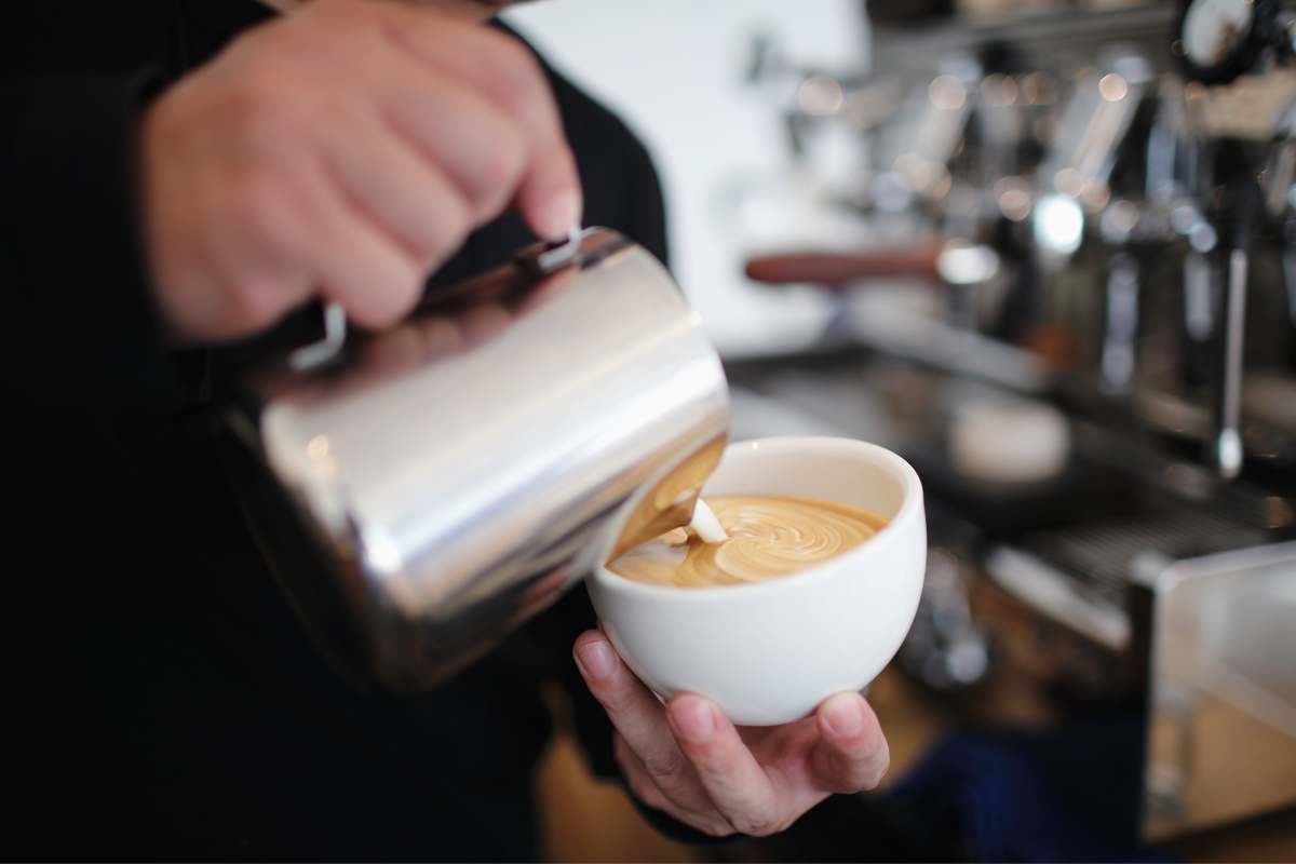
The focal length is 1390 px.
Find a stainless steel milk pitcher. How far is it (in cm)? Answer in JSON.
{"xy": [480, 455], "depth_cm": 33.8}
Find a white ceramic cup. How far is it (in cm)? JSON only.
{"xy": [784, 611], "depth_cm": 36.4}
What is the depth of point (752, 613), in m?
0.364
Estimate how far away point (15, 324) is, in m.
0.331
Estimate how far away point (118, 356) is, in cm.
33.1
